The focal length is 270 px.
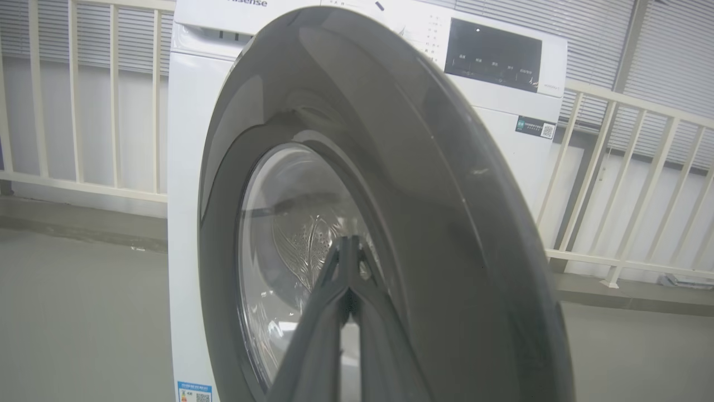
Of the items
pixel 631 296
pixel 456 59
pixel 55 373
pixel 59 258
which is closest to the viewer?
pixel 456 59

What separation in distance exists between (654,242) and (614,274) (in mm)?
283

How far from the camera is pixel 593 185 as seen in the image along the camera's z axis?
136.0 cm

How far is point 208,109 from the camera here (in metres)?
0.397

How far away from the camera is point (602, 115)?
1.256m

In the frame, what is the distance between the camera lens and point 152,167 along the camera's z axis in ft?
4.130

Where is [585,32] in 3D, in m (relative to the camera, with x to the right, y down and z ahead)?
(1.059, -0.853, 1.204)

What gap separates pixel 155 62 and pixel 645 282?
8.863 feet

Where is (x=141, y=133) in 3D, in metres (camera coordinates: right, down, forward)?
(-0.974, -0.378, 1.212)

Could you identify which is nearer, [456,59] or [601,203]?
[456,59]

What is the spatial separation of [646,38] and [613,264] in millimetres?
1130

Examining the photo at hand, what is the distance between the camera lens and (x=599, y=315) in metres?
1.264

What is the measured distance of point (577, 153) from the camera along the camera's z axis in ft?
4.427

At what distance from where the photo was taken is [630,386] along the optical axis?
0.855 m

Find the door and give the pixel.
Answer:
[446, 223]

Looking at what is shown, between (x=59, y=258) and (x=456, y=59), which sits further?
(x=59, y=258)

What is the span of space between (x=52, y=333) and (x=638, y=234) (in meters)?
2.448

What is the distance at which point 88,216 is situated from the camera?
4.281 ft
